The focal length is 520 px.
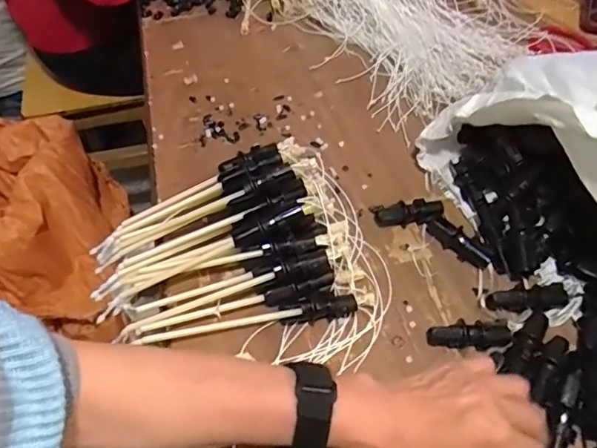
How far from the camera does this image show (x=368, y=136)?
0.597 m

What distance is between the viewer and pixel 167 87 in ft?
2.195

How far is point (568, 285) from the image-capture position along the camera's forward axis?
46.2cm

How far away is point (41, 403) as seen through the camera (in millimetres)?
262

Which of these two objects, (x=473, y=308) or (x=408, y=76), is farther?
(x=408, y=76)

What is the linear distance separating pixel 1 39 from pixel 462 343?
46.96 inches

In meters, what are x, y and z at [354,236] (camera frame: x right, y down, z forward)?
(0.055, 0.012, 0.518)

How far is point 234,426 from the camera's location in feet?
1.030

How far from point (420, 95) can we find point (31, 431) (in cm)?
52.1

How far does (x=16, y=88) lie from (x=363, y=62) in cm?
94.8

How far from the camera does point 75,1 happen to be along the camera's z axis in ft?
2.536

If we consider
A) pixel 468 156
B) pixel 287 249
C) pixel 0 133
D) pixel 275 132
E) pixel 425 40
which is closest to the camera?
pixel 287 249

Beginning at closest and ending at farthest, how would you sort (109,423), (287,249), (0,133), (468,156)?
(109,423) → (287,249) → (468,156) → (0,133)

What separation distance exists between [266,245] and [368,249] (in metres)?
0.103

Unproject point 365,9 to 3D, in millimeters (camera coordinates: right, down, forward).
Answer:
(91, -289, 705)

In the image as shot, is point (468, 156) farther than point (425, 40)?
No

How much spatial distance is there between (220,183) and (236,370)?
23.9cm

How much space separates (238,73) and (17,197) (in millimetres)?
379

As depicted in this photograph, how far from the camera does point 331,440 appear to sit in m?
0.322

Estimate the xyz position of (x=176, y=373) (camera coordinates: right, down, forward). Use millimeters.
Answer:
(-73, 89, 312)

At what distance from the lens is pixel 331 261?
0.467 m

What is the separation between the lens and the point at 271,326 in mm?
461

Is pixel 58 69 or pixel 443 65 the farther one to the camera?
pixel 58 69
